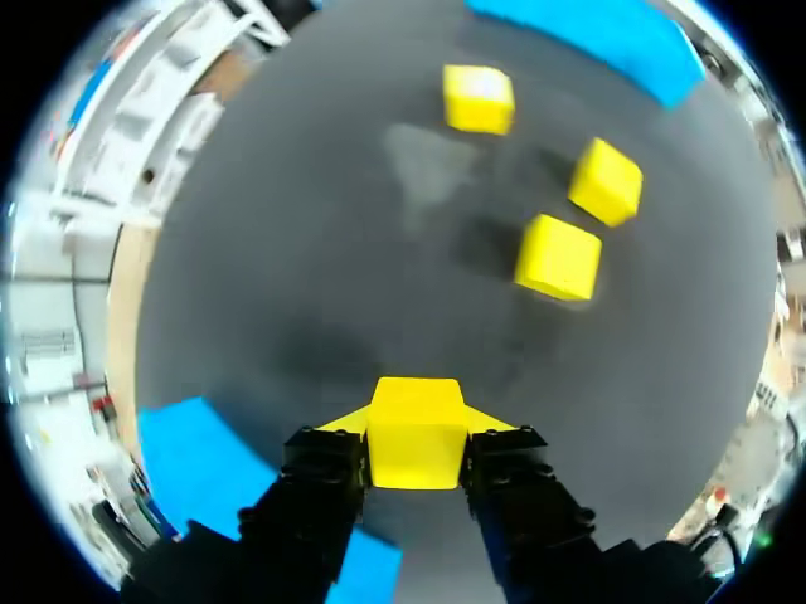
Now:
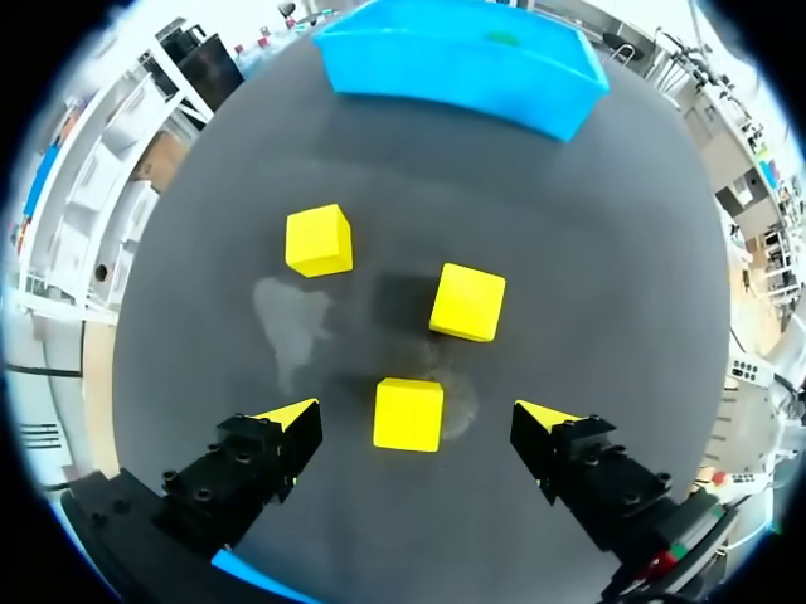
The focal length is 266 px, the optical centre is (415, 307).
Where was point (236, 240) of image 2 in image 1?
[362, 92]
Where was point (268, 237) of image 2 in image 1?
[405, 93]
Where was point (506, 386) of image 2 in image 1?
[624, 277]
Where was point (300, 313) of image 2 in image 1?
[438, 157]
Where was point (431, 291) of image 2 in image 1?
[570, 171]
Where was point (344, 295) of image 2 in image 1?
[489, 150]
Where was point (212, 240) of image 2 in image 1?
[329, 92]
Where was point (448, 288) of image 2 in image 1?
[602, 159]
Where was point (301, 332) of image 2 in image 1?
[436, 173]
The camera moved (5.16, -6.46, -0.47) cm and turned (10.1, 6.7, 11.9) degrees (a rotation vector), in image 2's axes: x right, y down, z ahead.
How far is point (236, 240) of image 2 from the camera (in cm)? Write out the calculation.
In image 1: (362, 92)
Lens distortion: too large to triangulate
Depth by eye ≈ 16.3 cm
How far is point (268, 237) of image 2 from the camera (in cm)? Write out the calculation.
In image 1: (405, 93)
Lens distortion: too large to triangulate
Depth by eye ≈ 16.2 cm
